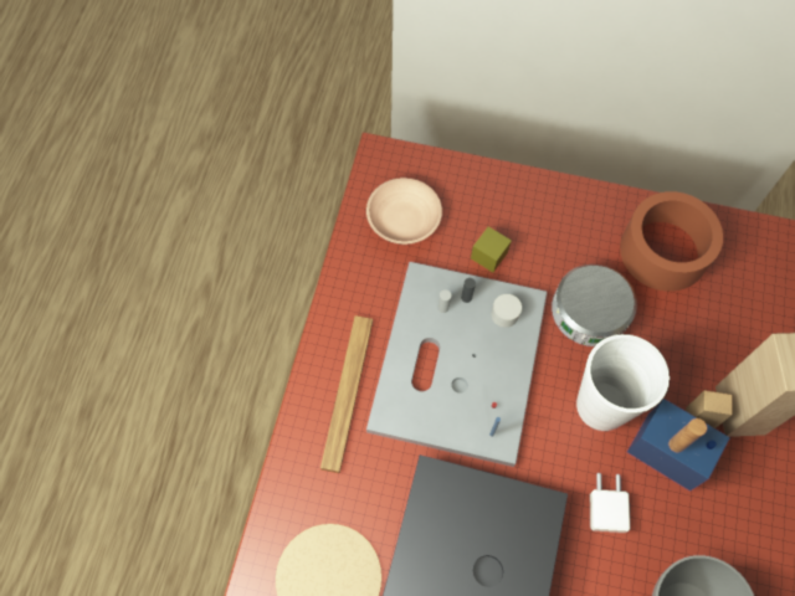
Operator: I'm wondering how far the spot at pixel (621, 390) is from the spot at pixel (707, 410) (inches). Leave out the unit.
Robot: 3.6
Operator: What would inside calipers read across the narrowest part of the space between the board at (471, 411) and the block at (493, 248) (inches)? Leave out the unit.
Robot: 0.6
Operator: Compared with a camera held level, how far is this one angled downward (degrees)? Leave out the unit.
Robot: 66
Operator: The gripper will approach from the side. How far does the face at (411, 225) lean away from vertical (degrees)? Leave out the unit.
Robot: 89
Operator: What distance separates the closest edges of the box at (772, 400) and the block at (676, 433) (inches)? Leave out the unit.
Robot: 0.9
